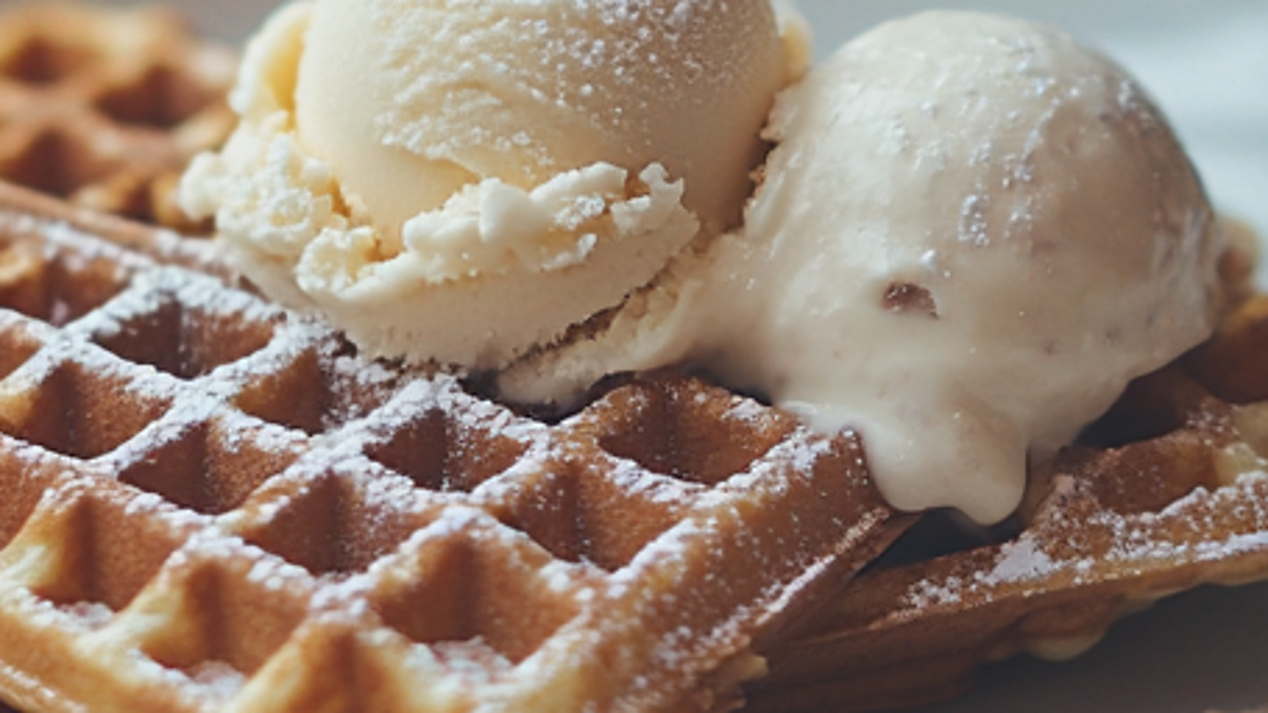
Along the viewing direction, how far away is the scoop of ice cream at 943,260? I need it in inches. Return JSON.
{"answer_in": 14.1}
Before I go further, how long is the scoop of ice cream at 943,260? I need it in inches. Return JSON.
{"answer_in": 2.3}
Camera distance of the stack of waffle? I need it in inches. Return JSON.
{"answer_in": 14.3}
